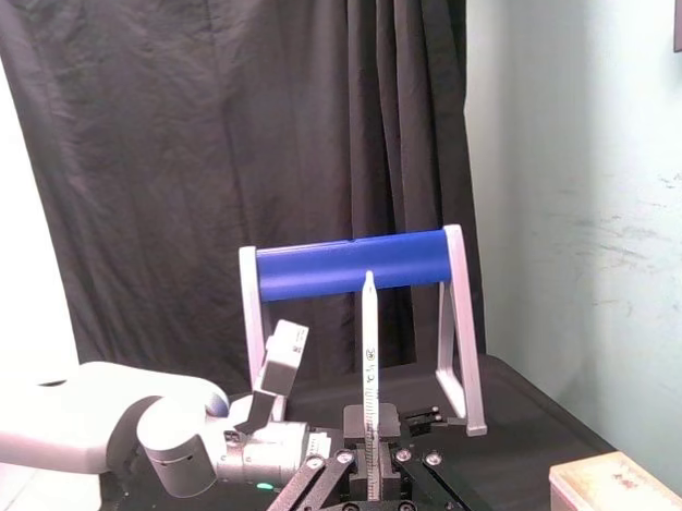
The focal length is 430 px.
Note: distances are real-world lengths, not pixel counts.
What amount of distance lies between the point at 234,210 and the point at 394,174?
51.9 cm

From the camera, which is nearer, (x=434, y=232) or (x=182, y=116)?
(x=434, y=232)

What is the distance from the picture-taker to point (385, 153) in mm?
1065

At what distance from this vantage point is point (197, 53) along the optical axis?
1216mm

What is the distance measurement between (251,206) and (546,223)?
0.799m

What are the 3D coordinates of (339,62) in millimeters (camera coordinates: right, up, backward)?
(-4, 493, -1101)

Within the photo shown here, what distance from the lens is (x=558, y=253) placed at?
100.0 cm

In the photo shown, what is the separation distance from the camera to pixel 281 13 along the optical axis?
1.147 metres

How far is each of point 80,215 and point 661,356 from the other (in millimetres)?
1596

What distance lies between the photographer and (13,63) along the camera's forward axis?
4.391 ft

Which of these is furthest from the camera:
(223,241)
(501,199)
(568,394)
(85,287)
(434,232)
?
(85,287)

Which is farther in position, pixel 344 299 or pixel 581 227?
pixel 344 299

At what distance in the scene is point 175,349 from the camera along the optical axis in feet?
4.646

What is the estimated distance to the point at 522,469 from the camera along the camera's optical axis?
500 millimetres

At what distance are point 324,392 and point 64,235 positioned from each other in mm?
1161

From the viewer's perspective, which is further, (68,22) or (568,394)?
(68,22)

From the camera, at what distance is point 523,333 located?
120.8 cm

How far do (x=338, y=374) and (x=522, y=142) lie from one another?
79.3cm

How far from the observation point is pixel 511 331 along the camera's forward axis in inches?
49.97

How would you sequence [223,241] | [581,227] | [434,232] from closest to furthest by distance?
[434,232] → [581,227] → [223,241]

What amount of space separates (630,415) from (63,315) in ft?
5.370

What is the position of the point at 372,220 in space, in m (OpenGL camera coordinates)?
(0.078, 0.087, -1.082)

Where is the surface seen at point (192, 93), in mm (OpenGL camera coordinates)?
(-429, 468, -1241)
